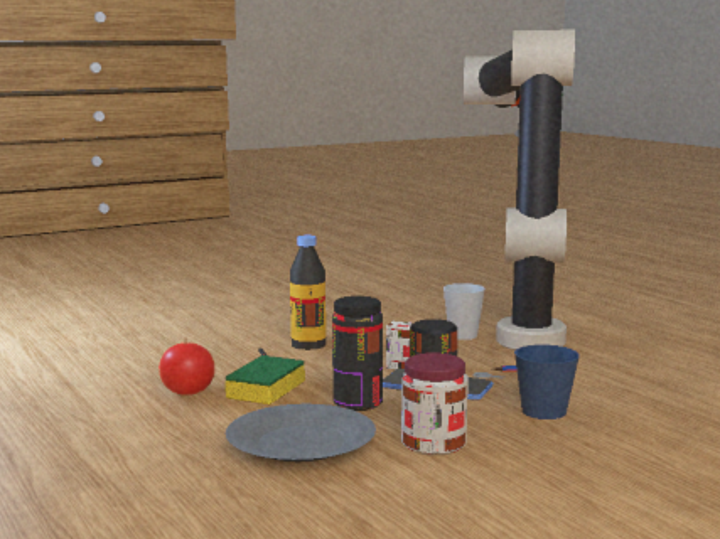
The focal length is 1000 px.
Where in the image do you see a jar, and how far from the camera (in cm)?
(358,352), 136.4 cm

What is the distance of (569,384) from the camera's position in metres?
1.346

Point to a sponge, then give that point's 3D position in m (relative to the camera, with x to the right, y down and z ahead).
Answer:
[265,379], at (-0.134, 0.158, 1.420)

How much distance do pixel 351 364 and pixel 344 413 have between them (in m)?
0.072

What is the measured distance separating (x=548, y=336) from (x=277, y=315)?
0.527 m

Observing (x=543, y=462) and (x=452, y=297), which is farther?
(x=452, y=297)

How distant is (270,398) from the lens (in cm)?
141.4

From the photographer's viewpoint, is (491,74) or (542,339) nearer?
(542,339)

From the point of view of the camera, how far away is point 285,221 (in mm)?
2916

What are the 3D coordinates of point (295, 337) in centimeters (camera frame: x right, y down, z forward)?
(-10.7, 11.5, 167.9)

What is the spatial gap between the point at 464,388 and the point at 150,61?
70.60 inches

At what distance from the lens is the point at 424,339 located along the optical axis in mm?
1348

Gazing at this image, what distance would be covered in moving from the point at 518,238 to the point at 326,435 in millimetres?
525

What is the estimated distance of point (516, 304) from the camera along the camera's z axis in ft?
5.499

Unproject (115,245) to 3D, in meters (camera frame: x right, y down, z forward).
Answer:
(-0.627, -0.062, 2.581)

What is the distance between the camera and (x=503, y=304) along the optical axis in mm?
1970

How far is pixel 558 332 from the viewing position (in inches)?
65.34

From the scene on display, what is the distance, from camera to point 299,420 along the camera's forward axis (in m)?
1.334

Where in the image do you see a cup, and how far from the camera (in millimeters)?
[464, 307], 1710 millimeters
